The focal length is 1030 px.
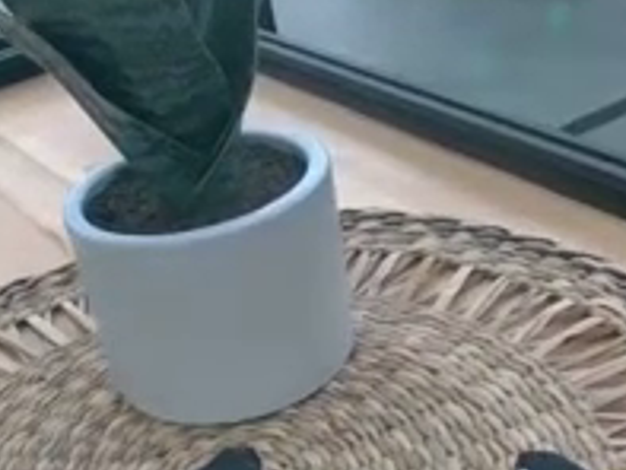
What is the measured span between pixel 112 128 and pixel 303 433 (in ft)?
0.40

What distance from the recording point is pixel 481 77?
2.59 m

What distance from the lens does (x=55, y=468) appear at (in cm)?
35.6

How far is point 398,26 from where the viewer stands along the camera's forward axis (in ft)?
9.91

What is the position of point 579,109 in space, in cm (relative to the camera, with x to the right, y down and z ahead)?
(59.6, -27.7, 234.8)

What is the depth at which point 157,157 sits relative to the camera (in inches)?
13.56

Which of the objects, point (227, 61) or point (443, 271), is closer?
point (227, 61)

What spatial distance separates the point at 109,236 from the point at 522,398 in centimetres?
15.1

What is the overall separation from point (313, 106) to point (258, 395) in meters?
0.30

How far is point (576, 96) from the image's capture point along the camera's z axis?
2404mm

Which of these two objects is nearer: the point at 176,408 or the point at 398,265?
the point at 176,408

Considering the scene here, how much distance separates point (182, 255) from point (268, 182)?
0.05 m

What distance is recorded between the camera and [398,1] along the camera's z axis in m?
3.23

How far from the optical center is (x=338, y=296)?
0.38m

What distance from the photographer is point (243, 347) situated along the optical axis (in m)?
0.35

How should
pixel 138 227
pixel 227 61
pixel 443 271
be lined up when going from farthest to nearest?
pixel 443 271 > pixel 138 227 > pixel 227 61

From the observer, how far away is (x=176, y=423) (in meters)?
0.37

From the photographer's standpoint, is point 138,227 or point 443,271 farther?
point 443,271

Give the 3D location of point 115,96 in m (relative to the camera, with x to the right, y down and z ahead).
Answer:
(-0.062, -0.042, 0.323)

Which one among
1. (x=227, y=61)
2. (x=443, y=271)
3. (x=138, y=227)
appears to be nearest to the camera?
(x=227, y=61)

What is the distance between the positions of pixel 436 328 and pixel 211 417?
0.10 metres

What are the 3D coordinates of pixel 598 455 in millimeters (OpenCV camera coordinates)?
(90, 70, 319)

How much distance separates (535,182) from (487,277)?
0.310 ft
